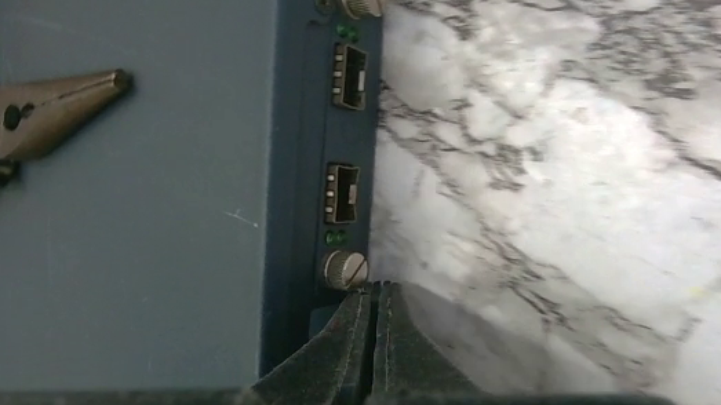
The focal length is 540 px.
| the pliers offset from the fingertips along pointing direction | 4.8 centimeters |
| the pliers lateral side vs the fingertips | left |
